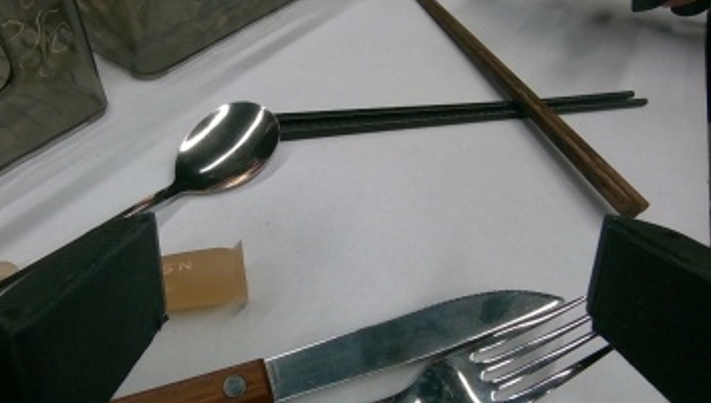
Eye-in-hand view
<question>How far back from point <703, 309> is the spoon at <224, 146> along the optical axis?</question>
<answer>Around 0.115 metres.</answer>
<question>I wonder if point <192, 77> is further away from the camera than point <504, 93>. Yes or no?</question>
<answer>No.</answer>
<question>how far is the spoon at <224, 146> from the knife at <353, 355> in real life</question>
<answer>Around 0.099 metres.</answer>
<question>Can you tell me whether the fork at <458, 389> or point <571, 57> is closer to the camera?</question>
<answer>The fork at <458, 389>.</answer>
